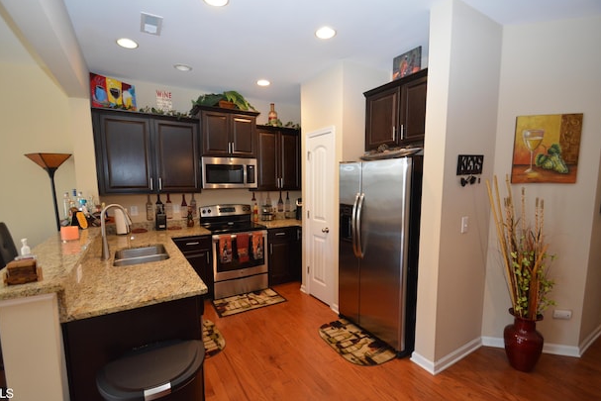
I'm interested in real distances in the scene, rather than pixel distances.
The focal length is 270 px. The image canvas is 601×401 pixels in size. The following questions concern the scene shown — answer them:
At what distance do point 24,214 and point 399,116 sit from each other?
162 inches

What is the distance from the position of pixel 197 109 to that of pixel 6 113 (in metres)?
1.93

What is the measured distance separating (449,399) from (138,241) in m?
2.98

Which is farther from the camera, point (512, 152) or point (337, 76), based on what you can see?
point (337, 76)

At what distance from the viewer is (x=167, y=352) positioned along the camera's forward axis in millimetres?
1282

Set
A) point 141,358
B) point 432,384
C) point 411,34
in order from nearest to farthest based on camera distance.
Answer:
point 141,358 → point 432,384 → point 411,34

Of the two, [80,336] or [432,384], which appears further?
[432,384]

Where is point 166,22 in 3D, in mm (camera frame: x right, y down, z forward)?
(-1025, -1366, 2056)

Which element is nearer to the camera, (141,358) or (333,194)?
(141,358)

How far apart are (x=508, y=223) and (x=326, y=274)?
1822 mm

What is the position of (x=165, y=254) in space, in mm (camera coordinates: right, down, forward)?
(-1163, 470, 2308)

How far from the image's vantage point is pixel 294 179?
4110mm

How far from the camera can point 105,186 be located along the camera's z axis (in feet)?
9.80

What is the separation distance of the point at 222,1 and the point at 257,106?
2.36m

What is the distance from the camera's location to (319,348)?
237 cm

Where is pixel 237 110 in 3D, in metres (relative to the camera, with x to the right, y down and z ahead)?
(-0.82, -1.17, 3.49)

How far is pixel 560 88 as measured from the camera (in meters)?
2.12

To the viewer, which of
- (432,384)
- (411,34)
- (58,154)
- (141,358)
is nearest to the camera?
(141,358)

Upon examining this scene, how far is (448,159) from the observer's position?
1940 mm

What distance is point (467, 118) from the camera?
6.67 feet

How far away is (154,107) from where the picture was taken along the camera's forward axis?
3.40m

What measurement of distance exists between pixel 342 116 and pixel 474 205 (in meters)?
1.48

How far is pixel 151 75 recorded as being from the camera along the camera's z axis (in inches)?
124
